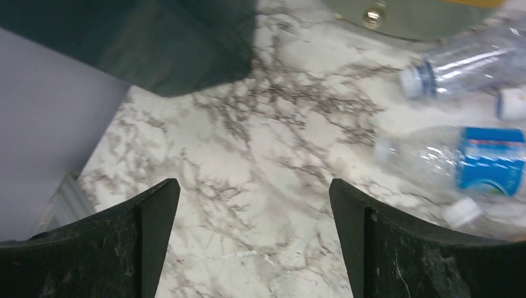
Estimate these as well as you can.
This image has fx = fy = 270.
[request] I need the distance between the fingertips and the white bottle cap at <459, 213>.
A: 73 millimeters
B: 201 millimeters
C: 121 millimeters
[reply] B
[request] How far forward along the gripper's axis does the marble at <254, 139> sit relative to the gripper's fingertips?
A: 374 millimeters
B: 196 millimeters
C: 103 millimeters
[reply] B
